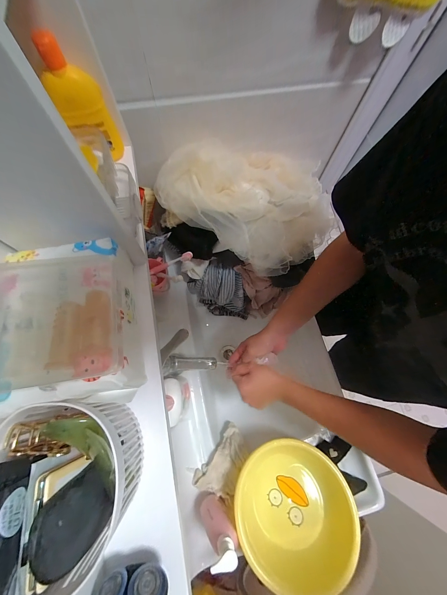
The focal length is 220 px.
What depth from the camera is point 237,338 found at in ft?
2.404

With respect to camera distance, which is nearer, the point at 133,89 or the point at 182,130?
the point at 133,89

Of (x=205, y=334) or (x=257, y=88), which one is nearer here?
(x=257, y=88)

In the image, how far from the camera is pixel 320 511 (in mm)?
469

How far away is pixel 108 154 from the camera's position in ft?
0.827

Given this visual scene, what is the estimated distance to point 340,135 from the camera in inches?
20.93

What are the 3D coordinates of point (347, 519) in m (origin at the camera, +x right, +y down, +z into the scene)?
(0.236, 0.424, 0.422)

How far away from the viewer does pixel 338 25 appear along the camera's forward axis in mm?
349

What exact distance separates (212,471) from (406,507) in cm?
71.1

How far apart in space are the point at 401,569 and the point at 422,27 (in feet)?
3.914

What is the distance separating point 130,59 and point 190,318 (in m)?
0.570

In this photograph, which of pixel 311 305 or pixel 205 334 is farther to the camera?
pixel 205 334

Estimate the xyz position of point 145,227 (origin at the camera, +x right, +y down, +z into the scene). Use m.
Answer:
(-0.207, -0.186, 0.588)

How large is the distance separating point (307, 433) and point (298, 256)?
0.456 m

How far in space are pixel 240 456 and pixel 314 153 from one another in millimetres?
770

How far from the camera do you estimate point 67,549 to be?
0.148 meters

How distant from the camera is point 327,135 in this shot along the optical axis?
0.530 meters

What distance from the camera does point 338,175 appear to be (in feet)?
1.980

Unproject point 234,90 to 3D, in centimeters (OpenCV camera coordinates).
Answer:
(2.0, -37.9, 40.6)

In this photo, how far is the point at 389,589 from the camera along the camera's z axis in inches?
21.73

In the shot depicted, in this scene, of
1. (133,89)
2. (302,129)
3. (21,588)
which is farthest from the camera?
(302,129)

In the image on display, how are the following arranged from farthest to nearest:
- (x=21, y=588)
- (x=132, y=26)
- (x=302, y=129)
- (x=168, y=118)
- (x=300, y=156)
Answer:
(x=300, y=156) → (x=302, y=129) → (x=168, y=118) → (x=132, y=26) → (x=21, y=588)

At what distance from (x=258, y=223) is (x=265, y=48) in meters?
0.275
